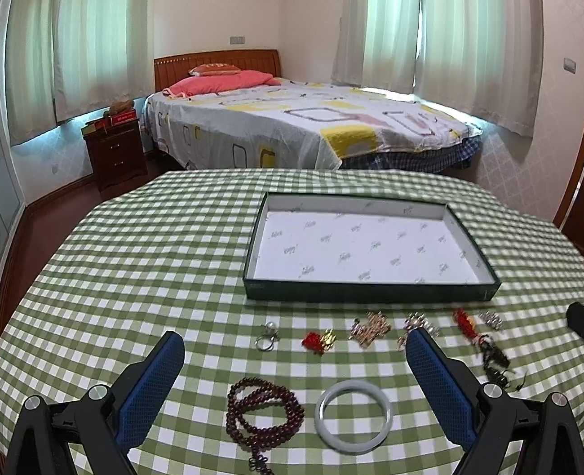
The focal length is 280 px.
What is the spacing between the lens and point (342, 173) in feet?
2.138

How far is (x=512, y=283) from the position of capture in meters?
0.329

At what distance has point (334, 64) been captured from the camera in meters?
2.056

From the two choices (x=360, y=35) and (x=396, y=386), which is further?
(x=360, y=35)

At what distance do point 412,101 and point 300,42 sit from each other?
1395 millimetres

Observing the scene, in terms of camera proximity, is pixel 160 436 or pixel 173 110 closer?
pixel 160 436

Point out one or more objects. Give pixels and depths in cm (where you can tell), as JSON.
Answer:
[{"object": "silver ring", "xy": [267, 338]}, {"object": "bed", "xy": [292, 122], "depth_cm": 75.8}, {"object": "dark red bead string", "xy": [263, 419]}, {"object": "dark nightstand", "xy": [114, 154], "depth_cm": 173.4}, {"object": "pale jade bangle", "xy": [353, 417]}]

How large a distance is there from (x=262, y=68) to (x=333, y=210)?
271.0 cm

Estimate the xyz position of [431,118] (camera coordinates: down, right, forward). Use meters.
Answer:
(-0.658, 0.750, 1.264)

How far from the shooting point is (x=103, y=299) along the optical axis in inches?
11.87

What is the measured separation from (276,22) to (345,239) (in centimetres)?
308.6

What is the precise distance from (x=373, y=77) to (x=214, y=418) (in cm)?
221.9

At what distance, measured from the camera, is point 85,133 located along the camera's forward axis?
1.497m

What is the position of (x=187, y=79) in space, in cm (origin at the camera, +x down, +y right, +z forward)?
(-133.2, -86.7, 191.0)

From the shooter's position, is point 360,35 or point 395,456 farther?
point 360,35

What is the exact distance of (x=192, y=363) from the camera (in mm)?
240

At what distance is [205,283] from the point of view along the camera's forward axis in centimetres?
33.2

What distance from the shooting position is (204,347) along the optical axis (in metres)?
0.257
